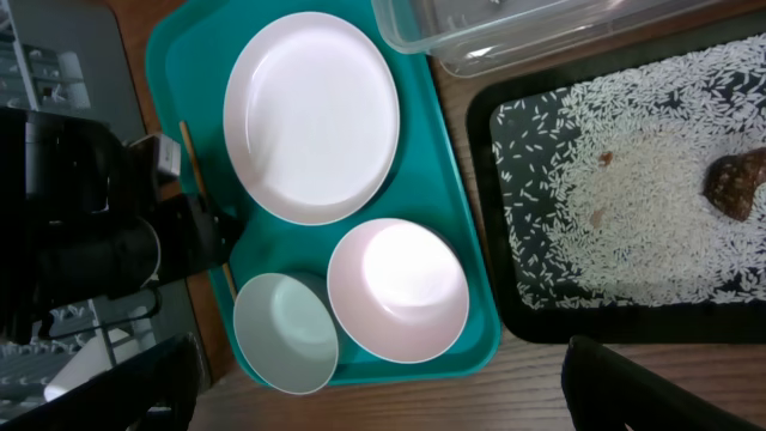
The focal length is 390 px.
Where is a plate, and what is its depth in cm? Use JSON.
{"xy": [312, 102], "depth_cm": 35.8}
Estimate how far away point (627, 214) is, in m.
0.27
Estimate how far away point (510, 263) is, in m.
0.31
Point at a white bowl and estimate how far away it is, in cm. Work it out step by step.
Location: (397, 285)
Opposite edges: (398, 219), (398, 362)
Apparent size = 362 - 219 = 143 px
True size ≈ 12.5 cm
Distance = focal length × true size / apparent size = 390 × 12.5 / 143 = 34.1 cm
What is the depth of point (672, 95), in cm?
25.2
